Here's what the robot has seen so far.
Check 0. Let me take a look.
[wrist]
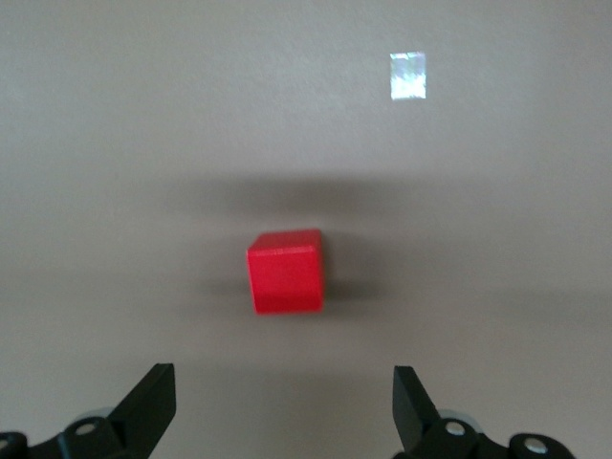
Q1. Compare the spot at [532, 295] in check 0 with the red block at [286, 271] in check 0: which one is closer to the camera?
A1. The red block at [286, 271] in check 0

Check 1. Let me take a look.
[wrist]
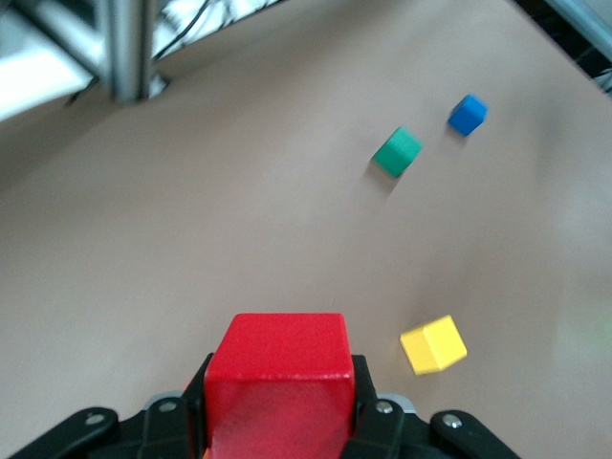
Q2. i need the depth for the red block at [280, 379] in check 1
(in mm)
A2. 116 mm

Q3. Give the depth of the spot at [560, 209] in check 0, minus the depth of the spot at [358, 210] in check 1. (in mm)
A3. -261 mm

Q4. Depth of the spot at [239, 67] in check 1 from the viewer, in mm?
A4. 554 mm

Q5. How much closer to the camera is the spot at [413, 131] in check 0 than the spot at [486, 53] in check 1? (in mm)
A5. 674 mm

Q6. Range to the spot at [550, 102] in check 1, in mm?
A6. 974 mm

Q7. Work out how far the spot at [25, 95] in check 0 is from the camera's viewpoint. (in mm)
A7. 273 mm

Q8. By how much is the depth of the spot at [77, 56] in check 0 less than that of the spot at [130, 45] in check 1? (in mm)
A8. 125 mm

